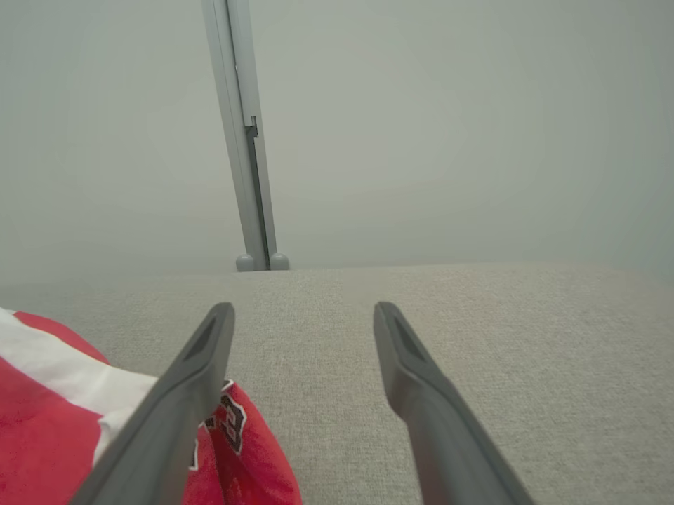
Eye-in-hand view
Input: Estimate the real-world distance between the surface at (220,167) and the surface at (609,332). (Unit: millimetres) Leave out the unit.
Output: 605
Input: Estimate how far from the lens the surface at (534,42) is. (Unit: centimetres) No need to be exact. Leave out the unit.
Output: 58
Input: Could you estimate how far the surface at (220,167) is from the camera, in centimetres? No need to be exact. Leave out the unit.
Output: 65
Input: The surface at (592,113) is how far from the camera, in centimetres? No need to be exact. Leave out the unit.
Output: 63
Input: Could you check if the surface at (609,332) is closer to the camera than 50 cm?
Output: Yes.
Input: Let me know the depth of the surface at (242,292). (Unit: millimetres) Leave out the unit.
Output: 347
